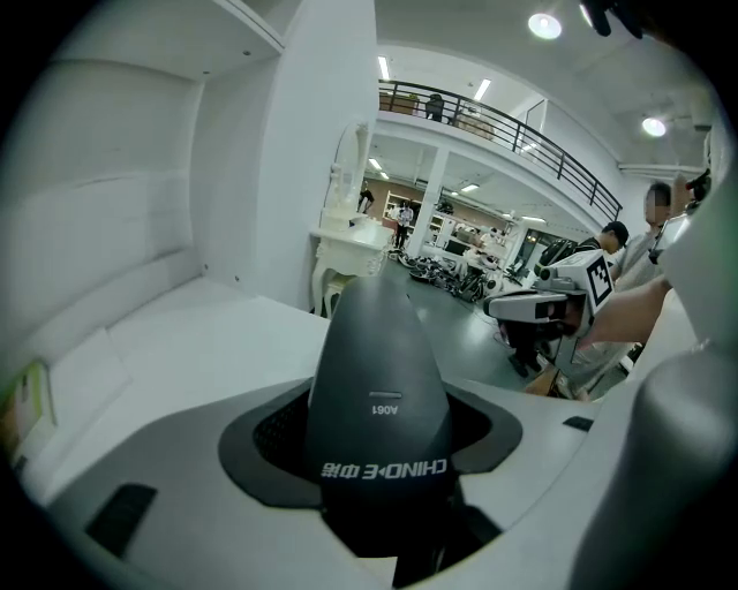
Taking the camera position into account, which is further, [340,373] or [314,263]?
[314,263]

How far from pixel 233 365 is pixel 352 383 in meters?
0.248

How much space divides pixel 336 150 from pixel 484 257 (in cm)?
362.4

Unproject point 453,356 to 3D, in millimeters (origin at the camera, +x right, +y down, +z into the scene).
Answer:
(741, 542, 1384)

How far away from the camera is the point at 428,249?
3.517 metres

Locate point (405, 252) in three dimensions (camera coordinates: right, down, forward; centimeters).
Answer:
(72.8, -83.3, 336.9)

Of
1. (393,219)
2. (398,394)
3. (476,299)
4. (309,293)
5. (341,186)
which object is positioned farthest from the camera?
(393,219)

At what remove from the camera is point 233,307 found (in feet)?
1.030

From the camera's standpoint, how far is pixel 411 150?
10.152 feet

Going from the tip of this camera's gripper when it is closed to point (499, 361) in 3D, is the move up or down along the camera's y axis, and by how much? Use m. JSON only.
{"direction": "down", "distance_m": 0.601}

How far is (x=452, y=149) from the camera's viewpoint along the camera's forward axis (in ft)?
7.848

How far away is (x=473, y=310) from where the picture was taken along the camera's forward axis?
220.6cm

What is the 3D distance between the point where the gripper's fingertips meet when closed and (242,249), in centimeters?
37.0

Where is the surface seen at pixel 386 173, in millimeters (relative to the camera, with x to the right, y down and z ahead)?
(456, -3056, 3848)

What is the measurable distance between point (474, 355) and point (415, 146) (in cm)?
386.0

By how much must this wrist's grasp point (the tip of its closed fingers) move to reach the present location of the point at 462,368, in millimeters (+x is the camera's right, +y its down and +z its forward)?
(775, 560, 1173)

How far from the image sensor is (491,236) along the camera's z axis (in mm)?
3143

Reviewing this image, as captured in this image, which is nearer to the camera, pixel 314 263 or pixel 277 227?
pixel 277 227

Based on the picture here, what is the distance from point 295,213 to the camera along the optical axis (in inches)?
29.43

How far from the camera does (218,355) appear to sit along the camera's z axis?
0.216m

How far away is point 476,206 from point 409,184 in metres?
1.852

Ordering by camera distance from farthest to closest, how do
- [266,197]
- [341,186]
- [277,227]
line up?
[341,186] > [277,227] > [266,197]

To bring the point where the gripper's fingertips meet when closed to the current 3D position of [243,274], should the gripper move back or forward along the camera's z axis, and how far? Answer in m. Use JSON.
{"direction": "forward", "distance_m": 0.231}

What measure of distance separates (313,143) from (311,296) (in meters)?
1.000

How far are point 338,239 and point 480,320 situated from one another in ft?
6.641

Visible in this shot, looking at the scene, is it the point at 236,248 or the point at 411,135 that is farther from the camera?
the point at 411,135

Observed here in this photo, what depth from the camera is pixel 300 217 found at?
799mm
